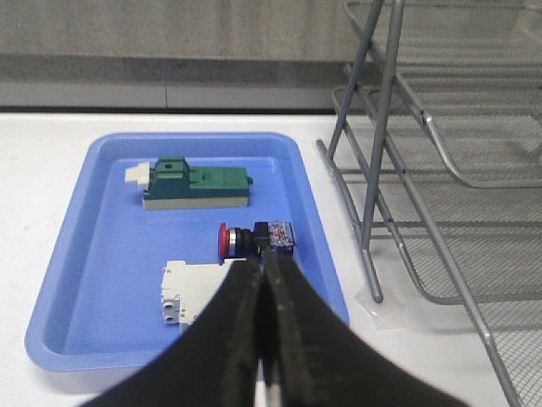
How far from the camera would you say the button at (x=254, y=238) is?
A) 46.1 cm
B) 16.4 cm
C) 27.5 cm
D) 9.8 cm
A
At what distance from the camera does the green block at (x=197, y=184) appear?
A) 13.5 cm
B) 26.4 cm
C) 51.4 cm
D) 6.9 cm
C
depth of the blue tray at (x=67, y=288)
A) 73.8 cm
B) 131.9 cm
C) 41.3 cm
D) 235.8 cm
C
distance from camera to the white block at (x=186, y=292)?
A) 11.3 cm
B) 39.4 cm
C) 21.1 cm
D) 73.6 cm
B
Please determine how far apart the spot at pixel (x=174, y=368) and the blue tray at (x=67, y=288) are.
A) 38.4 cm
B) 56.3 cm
A
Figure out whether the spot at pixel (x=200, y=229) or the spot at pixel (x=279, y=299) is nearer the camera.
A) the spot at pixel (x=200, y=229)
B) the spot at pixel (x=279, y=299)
B
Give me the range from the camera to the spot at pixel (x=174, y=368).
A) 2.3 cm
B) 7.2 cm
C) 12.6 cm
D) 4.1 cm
B
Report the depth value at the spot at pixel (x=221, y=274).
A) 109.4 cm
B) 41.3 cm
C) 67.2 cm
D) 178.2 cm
B
